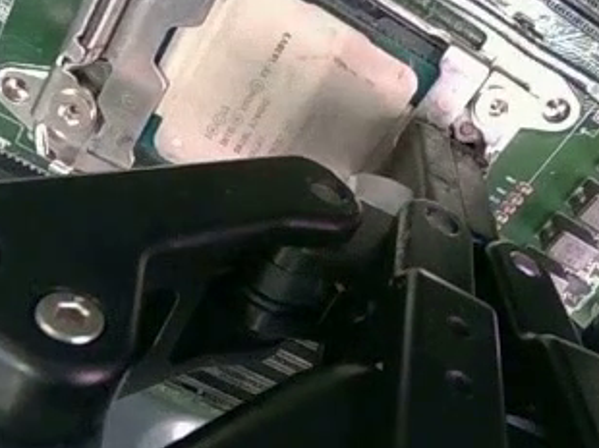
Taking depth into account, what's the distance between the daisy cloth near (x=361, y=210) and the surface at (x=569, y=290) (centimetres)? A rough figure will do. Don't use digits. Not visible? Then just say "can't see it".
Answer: can't see it
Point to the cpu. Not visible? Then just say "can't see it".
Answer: (x=286, y=72)
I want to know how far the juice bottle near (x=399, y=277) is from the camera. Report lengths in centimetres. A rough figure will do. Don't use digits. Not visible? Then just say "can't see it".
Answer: can't see it
